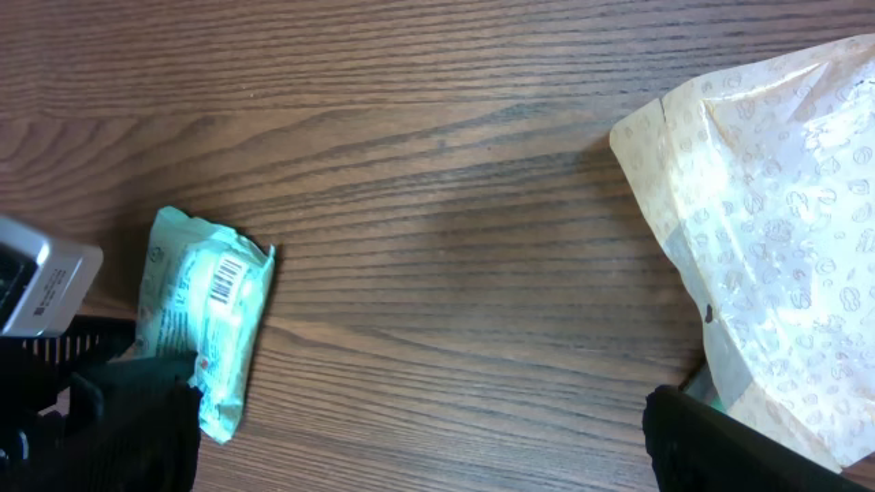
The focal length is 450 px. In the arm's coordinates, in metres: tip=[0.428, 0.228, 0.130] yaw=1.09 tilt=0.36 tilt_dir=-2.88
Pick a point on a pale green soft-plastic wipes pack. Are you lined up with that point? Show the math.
Pale green soft-plastic wipes pack: pixel (208, 272)
Going straight down, the gripper lands at: (501, 272)
Error right in the image ~ -0.165 m
Error up in the image ~ -0.010 m
Image right, in the arm's axes = (cos(yaw), sin(yaw)) = (cos(1.09), sin(1.09)) = (0.462, 0.887)
Image up, in the arm's axes = (-sin(yaw), cos(yaw)) = (-0.887, 0.462)
Move = error right * image right + error up * image up = -0.165 * (0.462, 0.887) + (-0.010) * (-0.887, 0.462) = (-0.067, -0.151) m
Target = tip + move = (0.428, 0.228) + (-0.067, -0.151) = (0.361, 0.077) m
Distance to move = sqrt((-0.067)**2 + (-0.151)**2) = 0.165 m
Lined up (within 0.02 m)? 0.165 >= 0.02, so no
